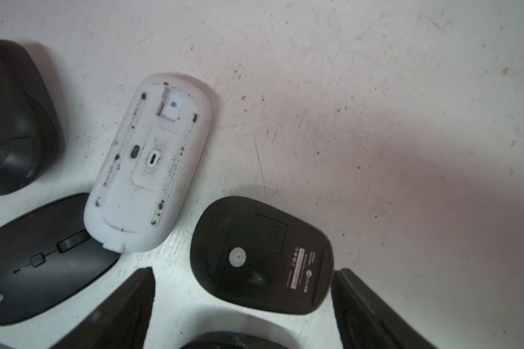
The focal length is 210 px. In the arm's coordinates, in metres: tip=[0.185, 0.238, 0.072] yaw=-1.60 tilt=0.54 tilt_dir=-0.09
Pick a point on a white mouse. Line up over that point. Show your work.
White mouse: at (140, 188)
Going straight down, the gripper lands at: (247, 254)
Offset right in the image ~ -0.069 m
Offset up in the image ~ 0.037 m
Image right, in the arm's axes = (cos(yaw), sin(yaw)) = (cos(-1.60), sin(-1.60)) = (-0.029, -1.000)
Image up, in the arm's axes = (-sin(yaw), cos(yaw)) = (1.000, -0.029)
Move = offset right * image right + offset up * image up = -0.069 * (-0.029, -1.000) + 0.037 * (1.000, -0.029) = (0.039, 0.068) m
Target = tip + move = (0.185, 0.238) + (0.039, 0.068) = (0.224, 0.306) m
Length of the move = sqrt(0.039**2 + 0.068**2) = 0.078 m
Already lined up (within 0.02 m)? 0.078 >= 0.02, so no
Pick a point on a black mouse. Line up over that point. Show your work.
Black mouse: at (39, 259)
Going straight down, the gripper lands at: (247, 254)
Offset right in the image ~ -0.135 m
Offset up in the image ~ -0.007 m
Image right, in the arm's axes = (cos(yaw), sin(yaw)) = (cos(-1.60), sin(-1.60)) = (-0.029, -1.000)
Image up, in the arm's axes = (-sin(yaw), cos(yaw)) = (1.000, -0.029)
Move = offset right * image right + offset up * image up = -0.135 * (-0.029, -1.000) + (-0.007) * (1.000, -0.029) = (-0.003, 0.135) m
Target = tip + move = (0.185, 0.238) + (-0.003, 0.135) = (0.182, 0.373) m
Length of the move = sqrt((-0.003)**2 + 0.135**2) = 0.135 m
Already lined up (within 0.02 m)? 0.135 >= 0.02, so no
